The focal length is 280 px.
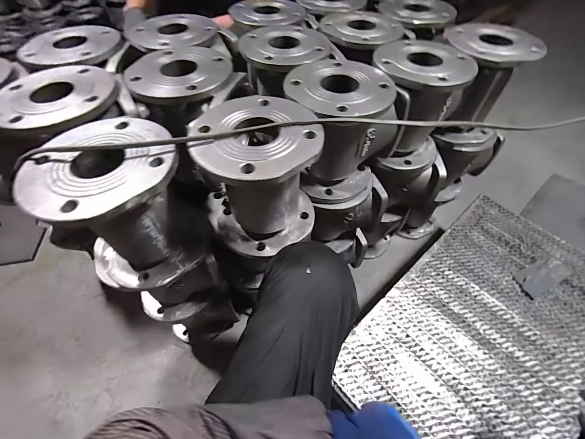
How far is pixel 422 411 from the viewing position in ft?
1.70

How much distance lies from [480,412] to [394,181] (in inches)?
19.51

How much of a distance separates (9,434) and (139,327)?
1.075 feet

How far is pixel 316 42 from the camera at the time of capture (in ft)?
1.78

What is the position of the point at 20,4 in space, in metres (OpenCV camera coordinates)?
(-1.314, -1.040, 1.347)

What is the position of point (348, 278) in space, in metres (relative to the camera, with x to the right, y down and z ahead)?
(0.091, 0.094, 0.447)

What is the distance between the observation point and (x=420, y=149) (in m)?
0.64

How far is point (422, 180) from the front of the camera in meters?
0.67

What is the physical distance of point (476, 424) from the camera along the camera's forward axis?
505 mm

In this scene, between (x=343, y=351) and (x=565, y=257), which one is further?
(x=565, y=257)

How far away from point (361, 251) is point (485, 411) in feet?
1.37

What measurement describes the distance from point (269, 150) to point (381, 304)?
46.4 centimetres

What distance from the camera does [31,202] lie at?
305 millimetres

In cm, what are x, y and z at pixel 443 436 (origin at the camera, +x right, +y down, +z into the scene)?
(26.7, 38.5, 49.4)

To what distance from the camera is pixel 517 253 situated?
723 millimetres

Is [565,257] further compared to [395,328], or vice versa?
[565,257]

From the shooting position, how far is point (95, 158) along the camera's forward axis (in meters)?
0.36

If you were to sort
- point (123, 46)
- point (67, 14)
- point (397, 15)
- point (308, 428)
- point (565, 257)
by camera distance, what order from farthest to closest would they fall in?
point (67, 14), point (565, 257), point (397, 15), point (123, 46), point (308, 428)

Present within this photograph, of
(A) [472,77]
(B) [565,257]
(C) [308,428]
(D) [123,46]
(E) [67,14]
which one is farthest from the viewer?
(E) [67,14]

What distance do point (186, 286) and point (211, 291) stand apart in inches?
2.66

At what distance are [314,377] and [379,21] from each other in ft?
2.30

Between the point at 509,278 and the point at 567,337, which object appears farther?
the point at 509,278

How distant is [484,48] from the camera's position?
20.90 inches
